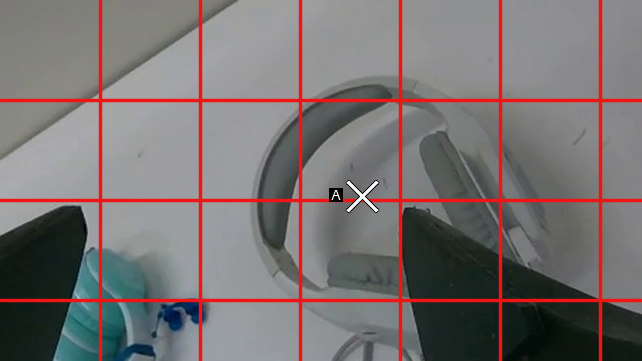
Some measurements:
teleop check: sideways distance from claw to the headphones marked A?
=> 91 mm to the right
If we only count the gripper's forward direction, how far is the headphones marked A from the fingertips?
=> 195 mm
